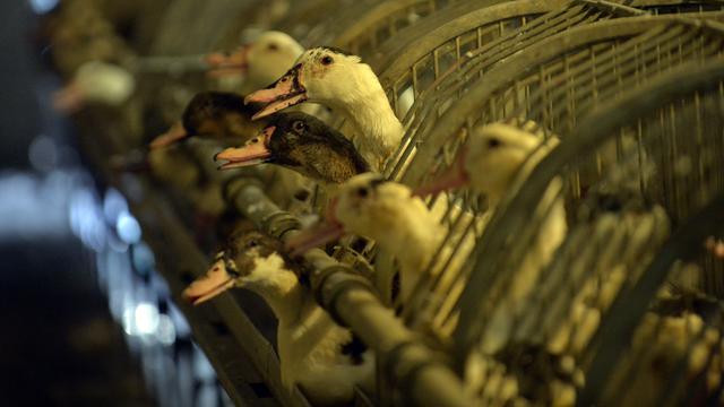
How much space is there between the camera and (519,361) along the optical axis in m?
3.63

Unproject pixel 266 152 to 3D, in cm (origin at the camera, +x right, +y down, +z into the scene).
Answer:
(-20, -11, 492)

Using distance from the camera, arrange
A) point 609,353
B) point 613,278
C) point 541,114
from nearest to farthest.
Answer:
point 609,353 < point 613,278 < point 541,114

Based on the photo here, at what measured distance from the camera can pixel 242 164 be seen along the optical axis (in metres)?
4.94

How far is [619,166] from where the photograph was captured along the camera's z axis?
3.53 m

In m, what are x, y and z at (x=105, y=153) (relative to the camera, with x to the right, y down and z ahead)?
(-1.03, -0.20, 9.46)

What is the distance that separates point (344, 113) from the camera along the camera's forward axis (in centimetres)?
532

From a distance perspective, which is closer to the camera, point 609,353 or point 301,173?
point 609,353

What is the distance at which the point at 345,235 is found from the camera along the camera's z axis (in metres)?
4.47

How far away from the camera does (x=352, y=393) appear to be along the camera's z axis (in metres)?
4.18

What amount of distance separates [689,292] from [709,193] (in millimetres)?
347

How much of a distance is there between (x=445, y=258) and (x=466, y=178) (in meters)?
0.18

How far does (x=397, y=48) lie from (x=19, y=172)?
32.8 ft

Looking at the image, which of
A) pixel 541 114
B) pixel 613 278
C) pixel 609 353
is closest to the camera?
pixel 609 353

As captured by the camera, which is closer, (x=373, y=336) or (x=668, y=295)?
(x=373, y=336)

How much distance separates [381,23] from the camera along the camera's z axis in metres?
6.55

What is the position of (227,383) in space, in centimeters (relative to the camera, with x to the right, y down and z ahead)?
(-27, 37, 476)

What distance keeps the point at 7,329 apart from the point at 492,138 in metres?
7.56

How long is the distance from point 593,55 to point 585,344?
95 cm

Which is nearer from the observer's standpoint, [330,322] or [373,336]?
[373,336]

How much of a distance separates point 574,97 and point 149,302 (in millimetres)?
4316

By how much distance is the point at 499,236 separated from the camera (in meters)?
3.49

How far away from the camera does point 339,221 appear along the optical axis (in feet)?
13.3
